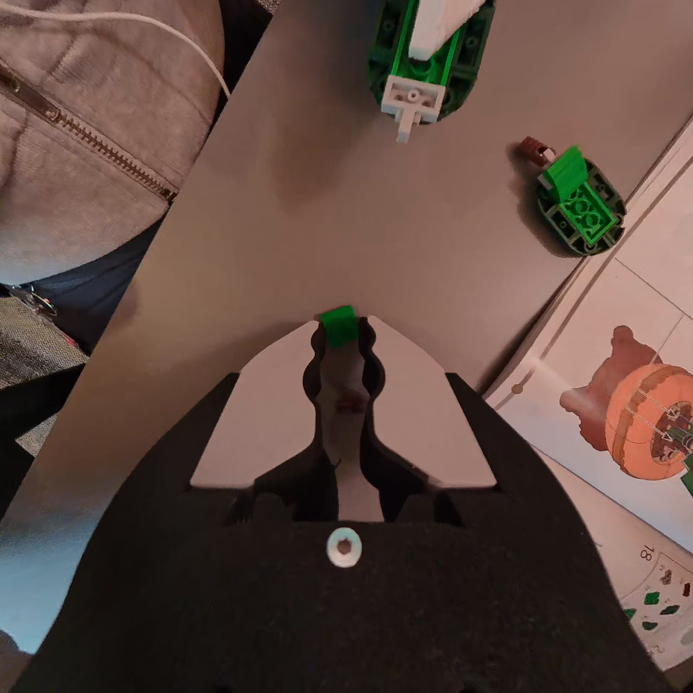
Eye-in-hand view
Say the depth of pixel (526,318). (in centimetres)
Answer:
around 14.6 cm
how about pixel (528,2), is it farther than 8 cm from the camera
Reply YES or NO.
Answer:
YES
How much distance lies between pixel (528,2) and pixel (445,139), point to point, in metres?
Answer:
around 0.066 m
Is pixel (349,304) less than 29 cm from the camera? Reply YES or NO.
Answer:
YES
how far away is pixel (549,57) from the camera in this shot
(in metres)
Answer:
around 0.132 m
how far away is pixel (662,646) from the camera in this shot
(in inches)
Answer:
around 6.2 in
